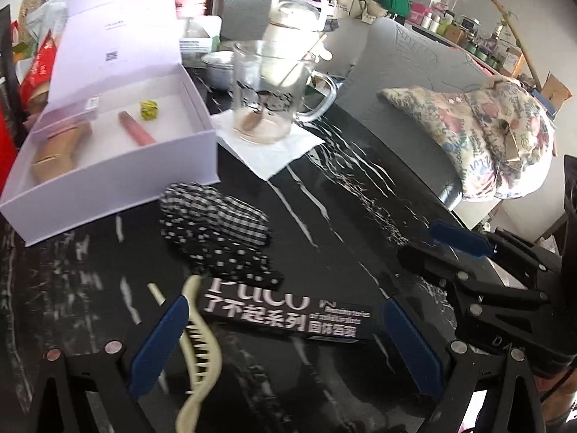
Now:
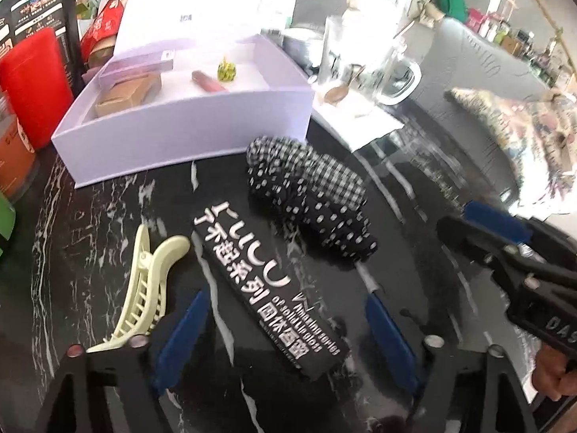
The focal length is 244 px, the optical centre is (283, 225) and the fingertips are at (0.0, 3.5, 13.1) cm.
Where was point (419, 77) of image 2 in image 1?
[336, 90]
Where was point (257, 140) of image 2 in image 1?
[167, 189]
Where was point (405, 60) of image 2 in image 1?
[320, 76]
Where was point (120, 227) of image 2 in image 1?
[66, 282]
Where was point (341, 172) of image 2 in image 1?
[244, 212]
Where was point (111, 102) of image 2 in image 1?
[46, 160]
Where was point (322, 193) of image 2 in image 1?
[225, 235]
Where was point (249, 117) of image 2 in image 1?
[162, 166]
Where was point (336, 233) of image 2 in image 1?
[237, 275]
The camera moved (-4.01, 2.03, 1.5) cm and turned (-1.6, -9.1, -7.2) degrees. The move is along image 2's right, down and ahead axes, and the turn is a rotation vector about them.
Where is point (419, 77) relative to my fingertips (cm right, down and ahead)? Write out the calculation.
Same point in image 1: (336, 90)
Lens distortion: too large to triangulate
Depth ≈ 21.0 cm
Right of the camera ≈ 15.5 cm
Down from the camera ≈ -16.9 cm
From the fingertips = (right, down, depth) - fingertips = (15.5, -16.9, 21.0) - (0.0, 3.5, 13.1) = (15.5, -20.4, 7.9) cm
Between the fingers? no
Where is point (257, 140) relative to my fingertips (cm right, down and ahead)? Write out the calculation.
Same point in image 1: (167, 189)
Lens distortion: too large to triangulate
Depth ≈ 18.3 cm
Right of the camera ≈ -2.1 cm
Down from the camera ≈ -6.7 cm
From the fingertips = (right, down, depth) - fingertips = (-2.1, -6.7, 18.3) - (0.0, 3.5, 13.1) = (-2.1, -10.2, 5.2) cm
Between the fingers? no
